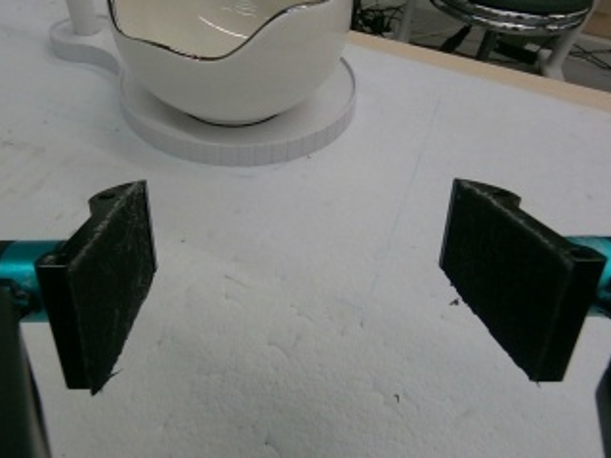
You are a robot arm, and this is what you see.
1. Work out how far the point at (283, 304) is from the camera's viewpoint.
18.6 cm
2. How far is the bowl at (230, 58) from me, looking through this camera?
19.0 cm
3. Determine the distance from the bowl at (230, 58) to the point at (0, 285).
14.9 cm
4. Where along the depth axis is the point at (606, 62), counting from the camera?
205.6 cm
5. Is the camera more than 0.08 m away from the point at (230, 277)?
Yep
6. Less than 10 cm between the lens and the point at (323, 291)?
Nope
